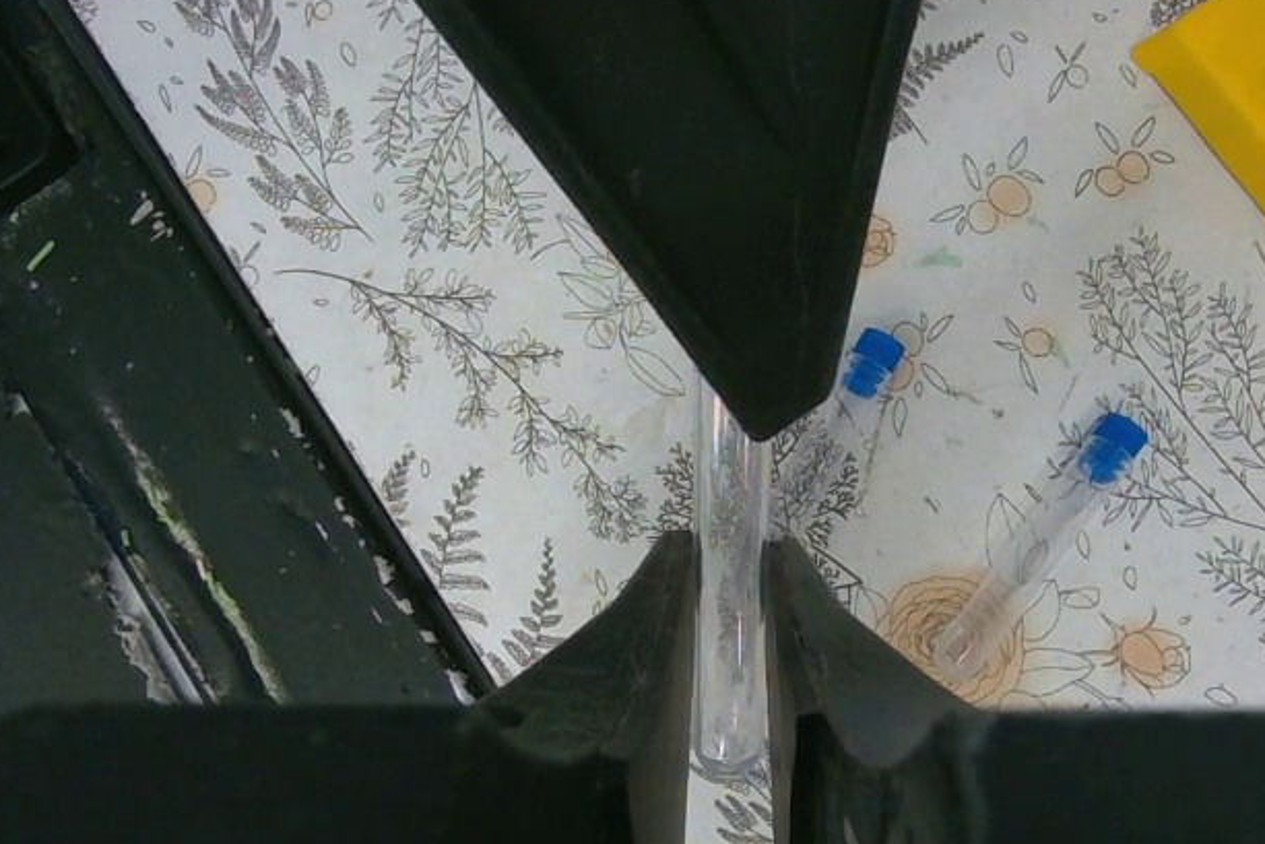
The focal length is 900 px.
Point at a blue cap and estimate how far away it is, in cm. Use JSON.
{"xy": [878, 351], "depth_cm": 24.0}
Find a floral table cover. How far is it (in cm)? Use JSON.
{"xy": [1084, 283], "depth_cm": 25.2}
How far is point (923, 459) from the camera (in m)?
0.25
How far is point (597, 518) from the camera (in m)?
0.25
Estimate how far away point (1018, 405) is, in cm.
24.9
